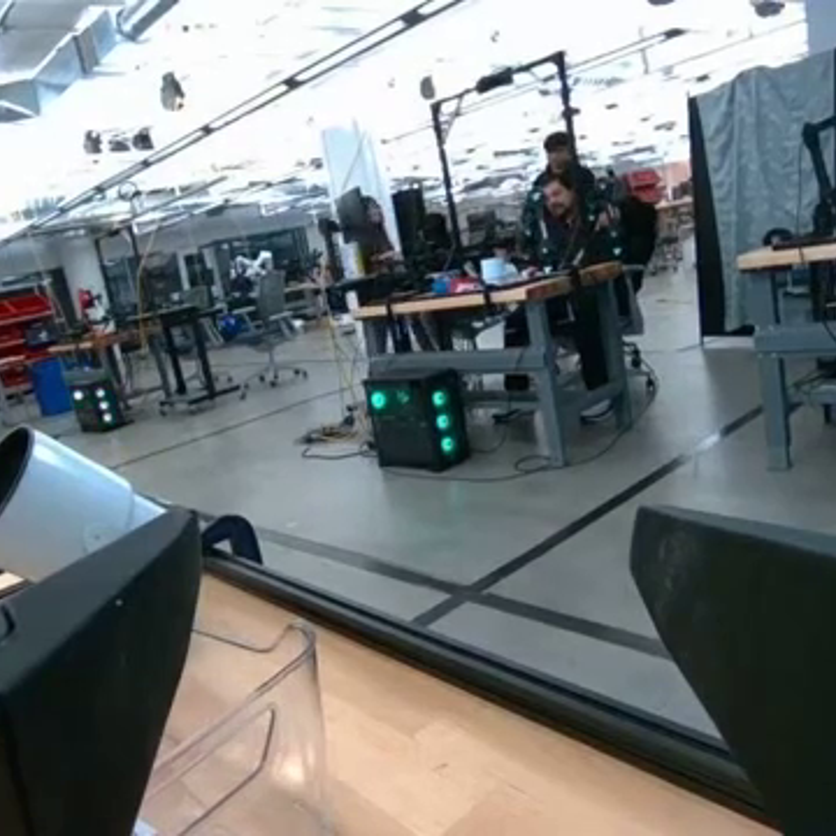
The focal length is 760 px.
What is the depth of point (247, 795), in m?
0.359
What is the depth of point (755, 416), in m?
3.547
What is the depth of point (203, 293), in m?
5.720
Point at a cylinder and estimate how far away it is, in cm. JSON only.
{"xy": [49, 507], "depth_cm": 55.2}
